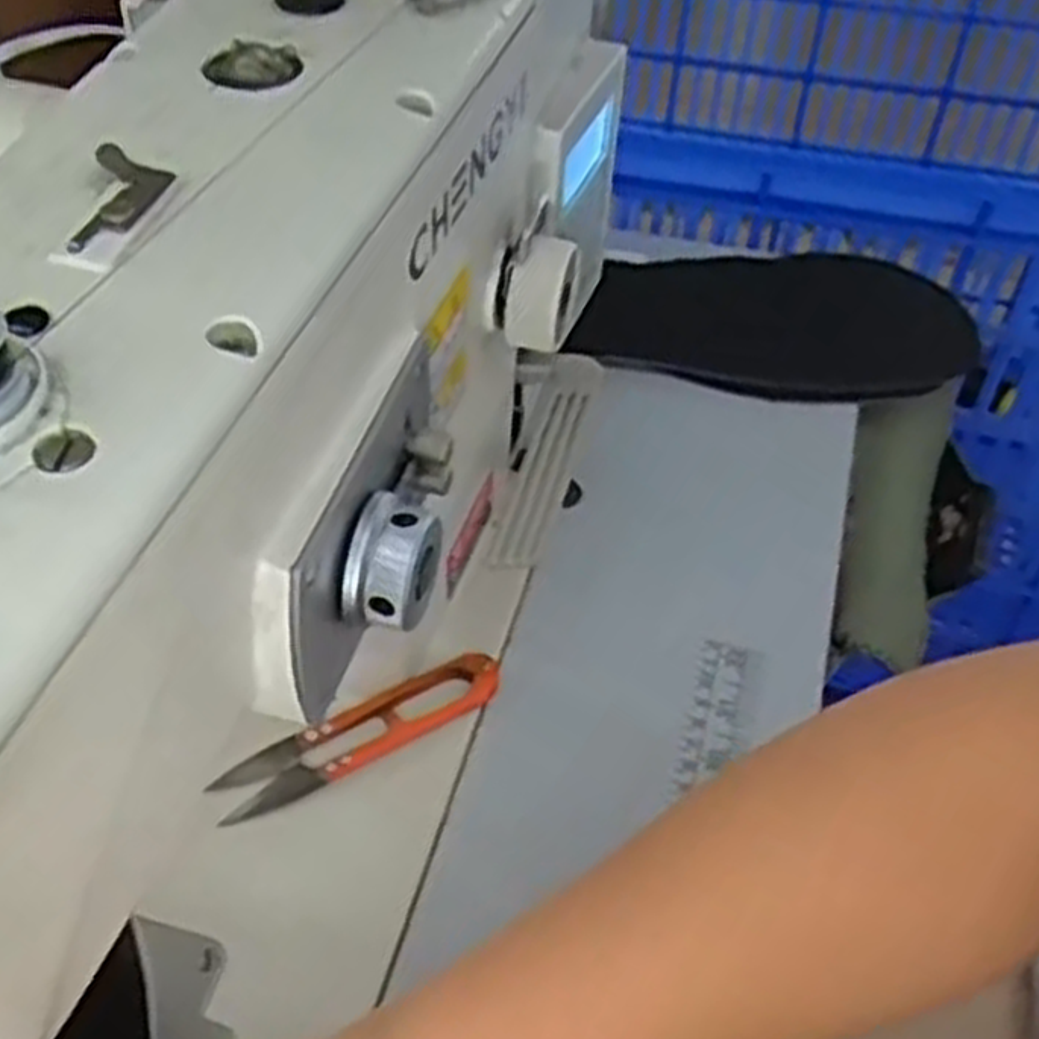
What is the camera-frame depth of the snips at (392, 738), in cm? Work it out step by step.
Opposite edges: (221, 819), (498, 685)
True size across the view ≈ 11.9 cm
Size in pixels = √((498 - 221)² + (819 - 685)²) = 308 px
Focal length ≈ 1210 px
Depth = focal length × true size / size in pixels = 1210 × 11.9 / 308 = 46.8 cm
